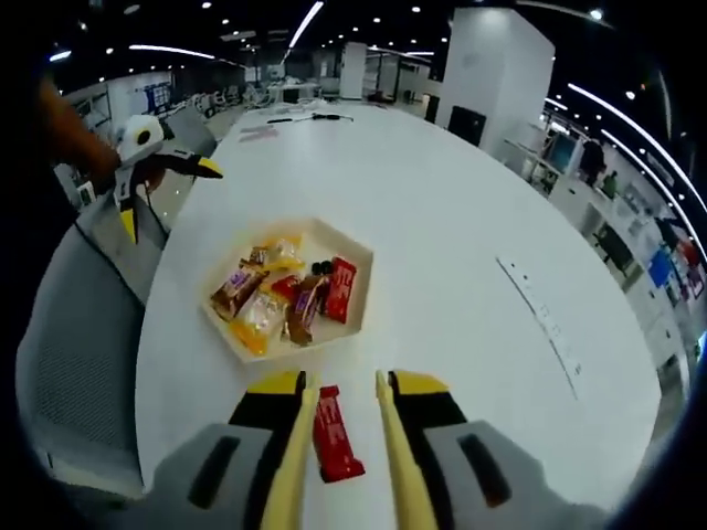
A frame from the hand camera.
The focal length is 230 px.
Check which of the spot at x=509, y=223 and the spot at x=297, y=324 is farther from the camera. Return JSON.
=> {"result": "spot at x=509, y=223"}
How far from the camera would you say the spot at x=194, y=226 is (millimetres)? Return JSON.
=> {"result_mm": 356}
Give an estimate of the distance between the spot at x=509, y=223 and the spot at x=488, y=296. Measure in millimetres. Return JSON.
=> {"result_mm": 285}
How much distance separates the camera from the spot at x=488, y=296 (millimetres)? Return JSON.
=> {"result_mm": 303}
Give me the range from the camera to the spot at x=360, y=261. Measure in millimetres. Return JSON.
=> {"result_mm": 302}
Distance from the spot at x=478, y=264 to the spot at x=360, y=261 (millimetres)? Return JSON.
=> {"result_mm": 208}
